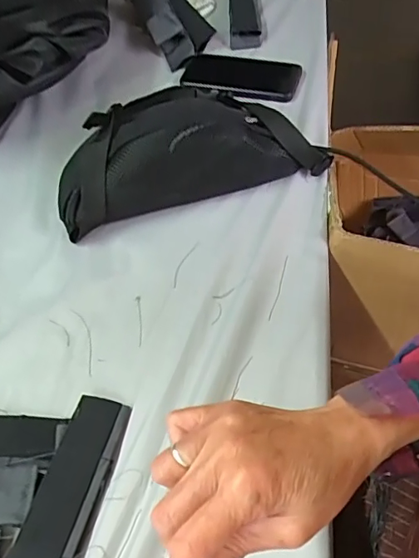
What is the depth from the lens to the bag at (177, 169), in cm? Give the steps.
Edges: (62, 223), (324, 150)
True size parallel to the image plane: about 31.7 cm
Size in pixels = sqrt((324 - 62)^2 + (223 - 150)^2) = 272 px
Focal length: about 490 px
Depth = focal length * true size / size in pixels = 490 * 31.7 / 272 = 57.1 cm
